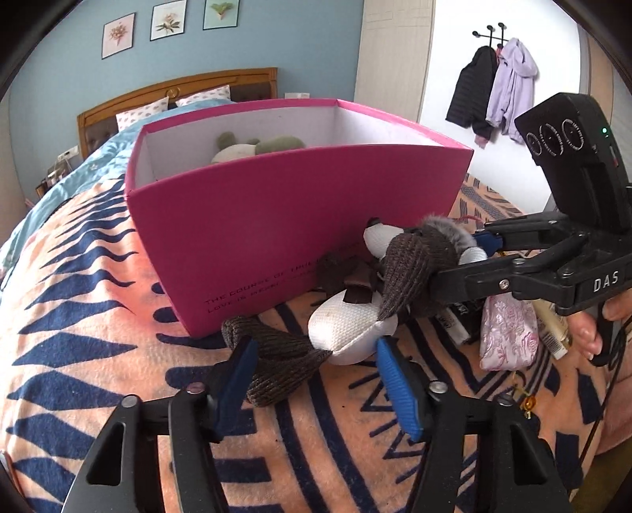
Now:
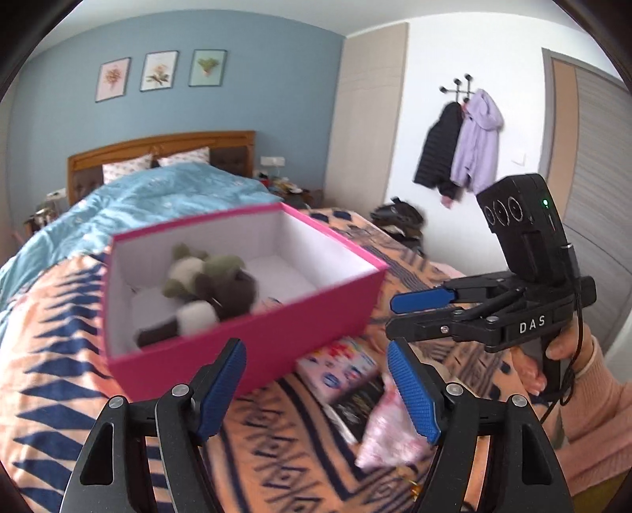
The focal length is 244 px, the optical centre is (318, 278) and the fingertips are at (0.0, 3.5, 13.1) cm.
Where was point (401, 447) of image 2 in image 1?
[521, 343]
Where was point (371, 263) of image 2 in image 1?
[449, 146]
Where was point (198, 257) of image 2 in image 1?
[248, 143]
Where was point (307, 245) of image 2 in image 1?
[371, 136]
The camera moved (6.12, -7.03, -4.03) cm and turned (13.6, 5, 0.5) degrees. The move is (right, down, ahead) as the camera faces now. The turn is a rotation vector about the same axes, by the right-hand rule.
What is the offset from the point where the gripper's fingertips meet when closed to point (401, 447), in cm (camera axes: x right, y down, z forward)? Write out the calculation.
In image 1: (521, 343)
Lens distortion: too large to triangulate
Estimated depth: about 16.0 cm
Right of the camera: about 7.0 cm
Down from the camera: about 14.2 cm
From the fingertips = (right, down, depth) - fingertips = (7.0, 14.2, 16.0) - (0.0, 3.5, 13.1) = (7.0, 10.7, 2.9) cm
Between the fingers? no
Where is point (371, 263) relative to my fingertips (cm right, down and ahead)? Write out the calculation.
In image 1: (449, 146)
Lens distortion: too large to triangulate
Estimated depth: about 28.8 cm
Right of the camera = (x - centre x) * depth / focal length = (371 - 318) * 28.8 / 244 = 6.3 cm
Down from the camera = (y - centre y) * depth / focal length = (263 - 278) * 28.8 / 244 = -1.8 cm
From the fingertips = (right, down, depth) - fingertips = (6.3, -1.8, 28.8) - (0.0, 3.5, 13.1) = (6.3, -5.3, 15.7) cm
Between the fingers? no
